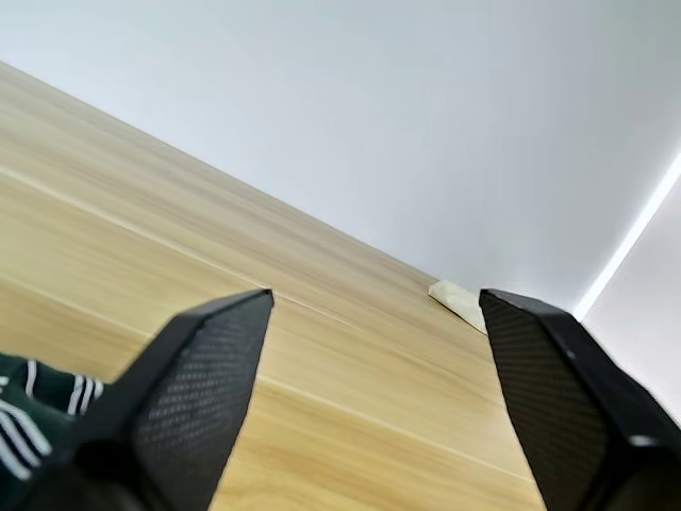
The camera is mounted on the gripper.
The distance from the camera to the point at (x=334, y=97) comes out to 57.2 centimetres.
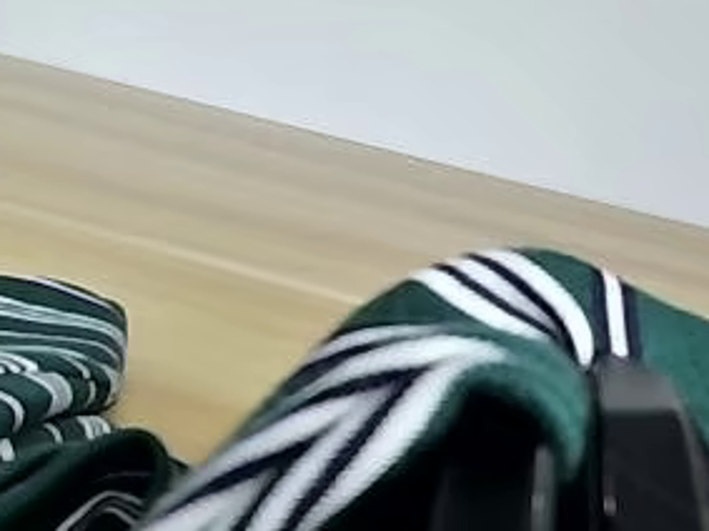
The distance from the camera to the point at (x=26, y=31) comes out to 73.3 centimetres.
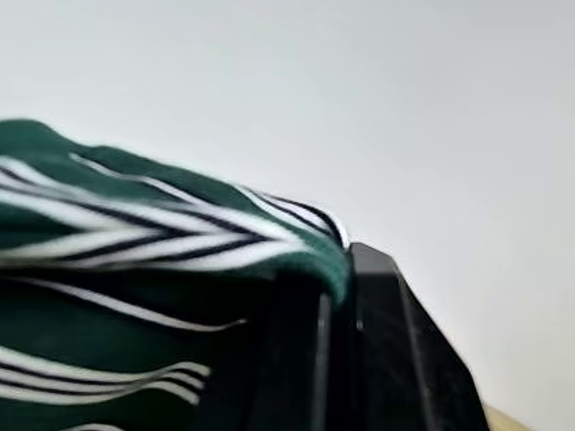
The distance from the camera to the point at (x=540, y=292) comes out to 53.3 centimetres.
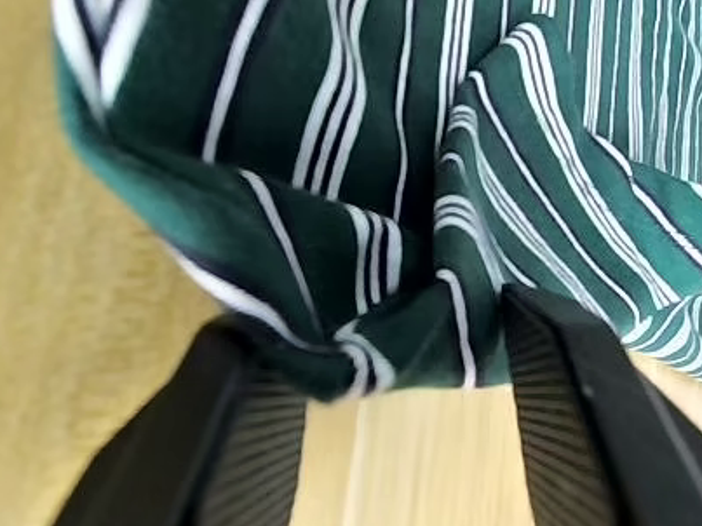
The distance from the camera to the point at (x=445, y=39) comes out to 14.4 centimetres.
